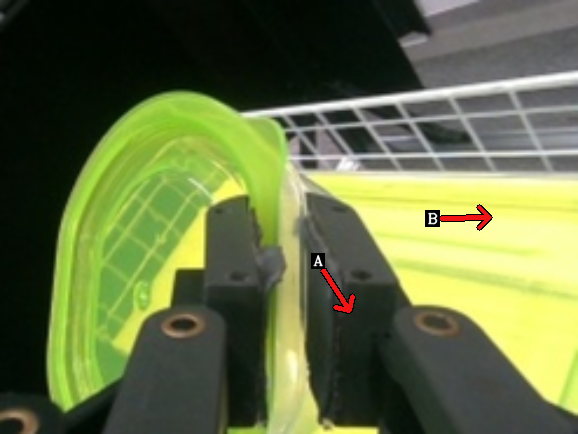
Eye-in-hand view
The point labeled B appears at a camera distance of 18.4 cm.
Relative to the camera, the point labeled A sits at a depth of 8.1 cm.
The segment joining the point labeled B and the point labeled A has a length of 11.8 cm.
